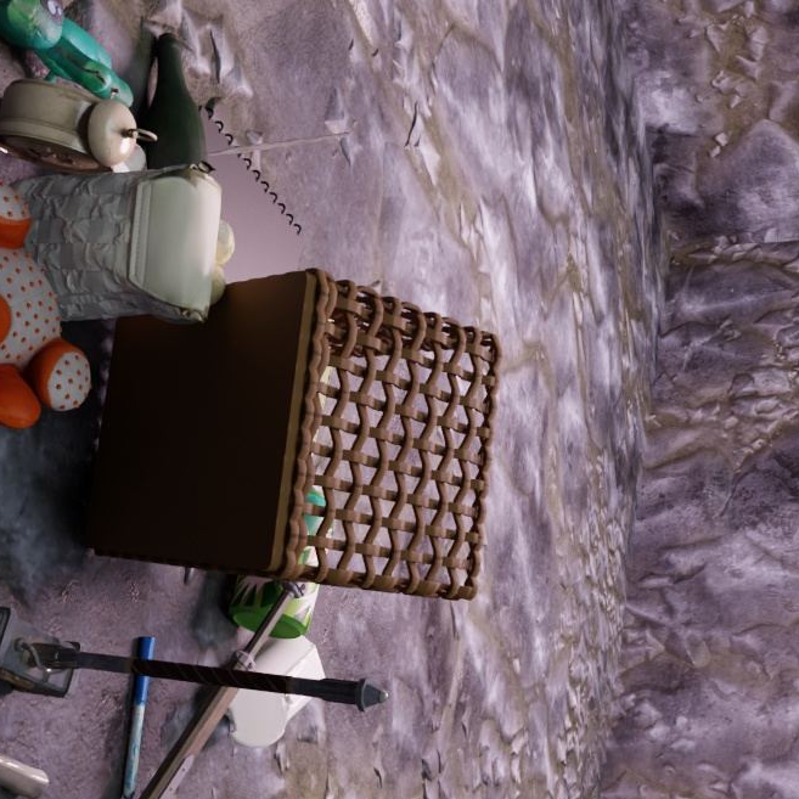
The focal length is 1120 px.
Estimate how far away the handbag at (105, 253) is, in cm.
83.0
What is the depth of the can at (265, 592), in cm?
115.1
